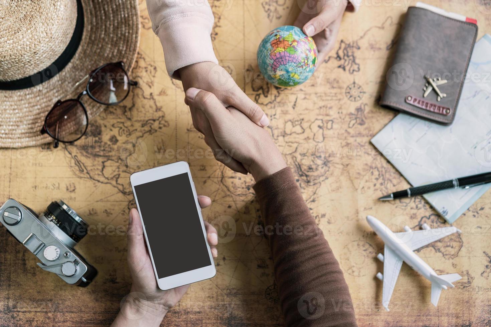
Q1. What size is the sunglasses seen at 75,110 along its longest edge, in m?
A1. 0.131 metres

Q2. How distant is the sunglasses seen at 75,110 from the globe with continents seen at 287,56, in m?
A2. 0.282 metres

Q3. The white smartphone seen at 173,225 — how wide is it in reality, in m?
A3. 0.071 metres

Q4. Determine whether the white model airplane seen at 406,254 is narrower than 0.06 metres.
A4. no

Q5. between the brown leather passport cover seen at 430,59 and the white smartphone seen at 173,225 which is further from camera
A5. the brown leather passport cover

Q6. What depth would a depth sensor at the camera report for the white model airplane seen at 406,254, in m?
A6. 0.506 metres

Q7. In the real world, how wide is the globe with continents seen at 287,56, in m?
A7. 0.073 metres

